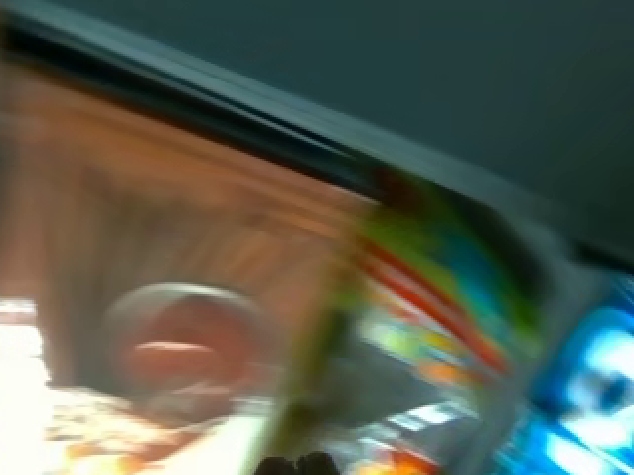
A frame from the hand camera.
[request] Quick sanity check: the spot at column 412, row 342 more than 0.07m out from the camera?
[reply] Yes
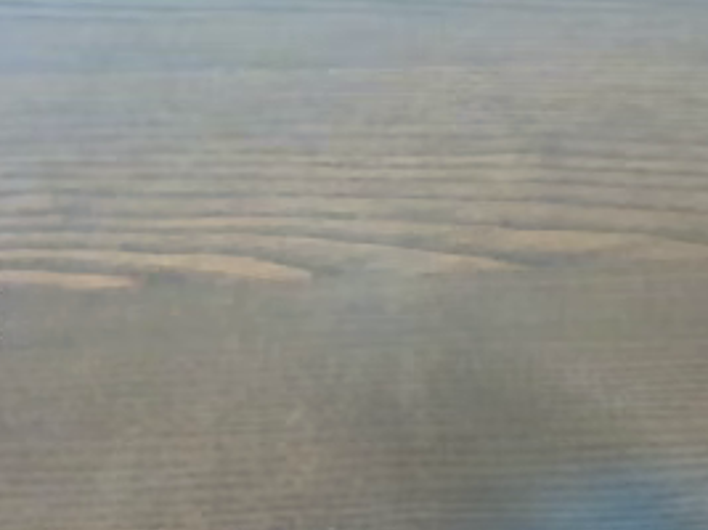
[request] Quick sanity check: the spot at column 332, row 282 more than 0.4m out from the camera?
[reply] No
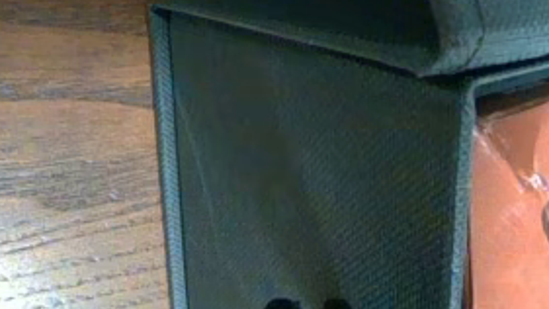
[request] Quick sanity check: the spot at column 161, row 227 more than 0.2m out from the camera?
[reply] No
